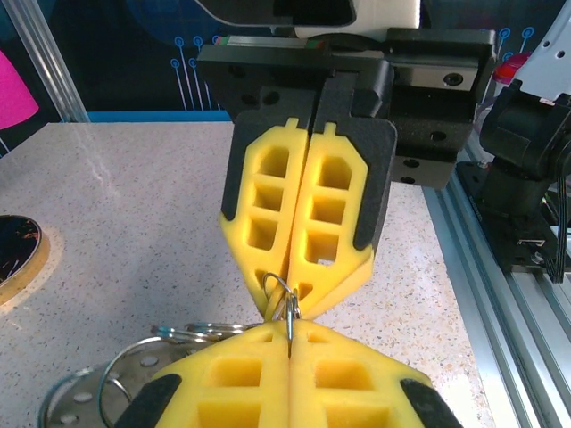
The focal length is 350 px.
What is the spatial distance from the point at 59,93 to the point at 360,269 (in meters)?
0.813

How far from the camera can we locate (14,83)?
1.207 ft

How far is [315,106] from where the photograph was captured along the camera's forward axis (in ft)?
0.384

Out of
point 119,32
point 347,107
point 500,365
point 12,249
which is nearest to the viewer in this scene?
point 347,107

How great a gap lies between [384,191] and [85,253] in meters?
0.415

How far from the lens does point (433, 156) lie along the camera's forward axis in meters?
0.141

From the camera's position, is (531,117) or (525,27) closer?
(531,117)

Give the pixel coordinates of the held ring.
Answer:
(291,314)

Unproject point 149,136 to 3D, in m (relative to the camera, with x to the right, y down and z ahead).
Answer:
(-0.248, -0.140, 0.632)

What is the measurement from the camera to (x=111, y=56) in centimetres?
67.9

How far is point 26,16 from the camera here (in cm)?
61.9

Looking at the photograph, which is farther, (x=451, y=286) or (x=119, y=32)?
(x=119, y=32)

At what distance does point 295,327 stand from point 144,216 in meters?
0.422

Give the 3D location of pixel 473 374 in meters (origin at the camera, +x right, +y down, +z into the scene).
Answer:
(0.155, 0.132, 0.283)

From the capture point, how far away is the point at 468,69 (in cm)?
10.8

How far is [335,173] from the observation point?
113mm

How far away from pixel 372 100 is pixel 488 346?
0.291m

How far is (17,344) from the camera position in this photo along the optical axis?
0.327 metres
